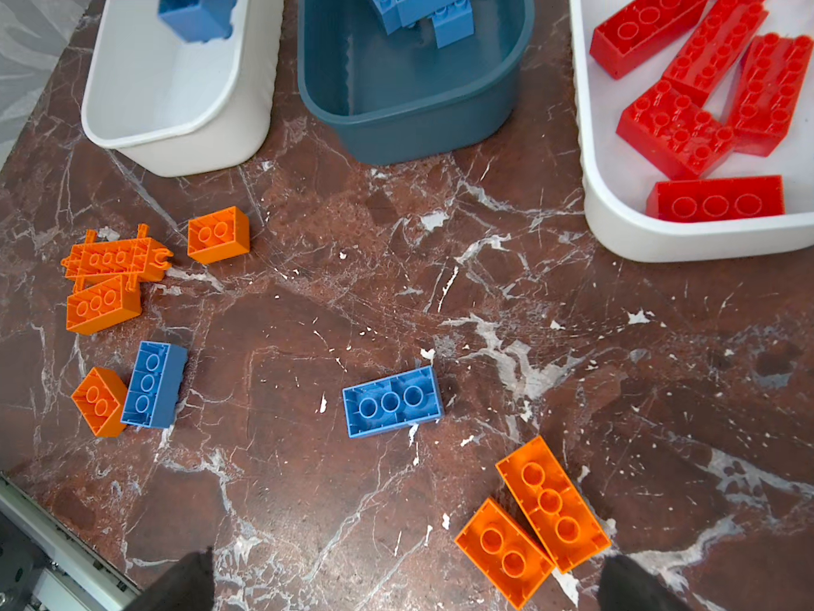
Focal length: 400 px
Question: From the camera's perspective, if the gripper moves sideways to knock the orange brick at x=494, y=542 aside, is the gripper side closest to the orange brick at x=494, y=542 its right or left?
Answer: right

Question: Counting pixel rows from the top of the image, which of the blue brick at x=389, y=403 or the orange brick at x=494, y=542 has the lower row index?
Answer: the blue brick

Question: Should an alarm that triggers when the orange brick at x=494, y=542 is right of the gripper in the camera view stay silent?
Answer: no

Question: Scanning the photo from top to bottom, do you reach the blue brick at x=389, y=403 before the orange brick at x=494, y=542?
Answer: yes

